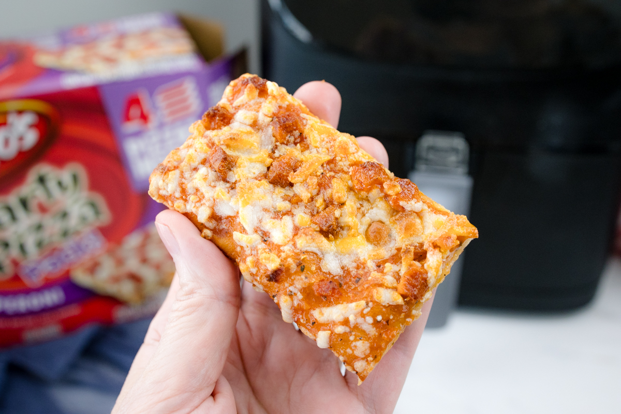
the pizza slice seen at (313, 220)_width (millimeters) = 61
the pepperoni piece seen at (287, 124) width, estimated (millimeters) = 12
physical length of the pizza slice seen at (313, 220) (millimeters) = 103
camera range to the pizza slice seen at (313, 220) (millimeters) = 250
